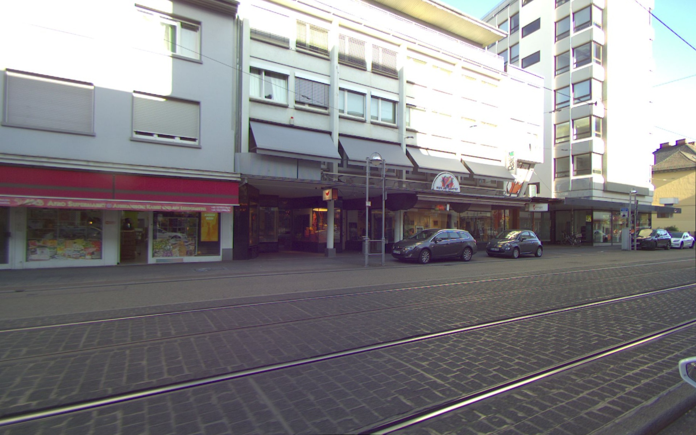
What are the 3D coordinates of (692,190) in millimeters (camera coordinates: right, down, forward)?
(42569, -3555, 44476)

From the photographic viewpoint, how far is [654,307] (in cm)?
646

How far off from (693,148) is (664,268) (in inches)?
2539

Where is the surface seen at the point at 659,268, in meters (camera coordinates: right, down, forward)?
(11.15, 1.67, 12.86)

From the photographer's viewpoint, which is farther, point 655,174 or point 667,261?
point 655,174

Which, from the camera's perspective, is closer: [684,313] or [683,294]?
[684,313]

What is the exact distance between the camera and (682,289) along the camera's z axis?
8448mm

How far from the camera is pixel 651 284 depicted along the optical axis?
9084 mm

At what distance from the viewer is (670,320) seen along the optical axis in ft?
18.3

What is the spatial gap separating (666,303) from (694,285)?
11.6 feet

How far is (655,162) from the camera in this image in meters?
47.8

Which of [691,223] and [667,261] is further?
[691,223]

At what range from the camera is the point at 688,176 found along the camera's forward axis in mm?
44813

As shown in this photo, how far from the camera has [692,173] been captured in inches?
1749

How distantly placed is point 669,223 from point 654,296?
5167 centimetres

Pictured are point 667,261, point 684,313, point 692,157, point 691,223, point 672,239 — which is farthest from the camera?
point 692,157

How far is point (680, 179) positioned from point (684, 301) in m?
52.8

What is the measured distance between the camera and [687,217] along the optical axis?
44.8m

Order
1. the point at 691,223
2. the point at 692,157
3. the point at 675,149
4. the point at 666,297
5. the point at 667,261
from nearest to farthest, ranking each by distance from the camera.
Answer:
1. the point at 666,297
2. the point at 667,261
3. the point at 691,223
4. the point at 692,157
5. the point at 675,149

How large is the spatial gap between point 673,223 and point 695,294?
5078 cm

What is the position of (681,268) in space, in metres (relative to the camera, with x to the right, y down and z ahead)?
(11.66, 1.63, 12.59)

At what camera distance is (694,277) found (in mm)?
10364

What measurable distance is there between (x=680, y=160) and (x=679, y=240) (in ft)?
72.7
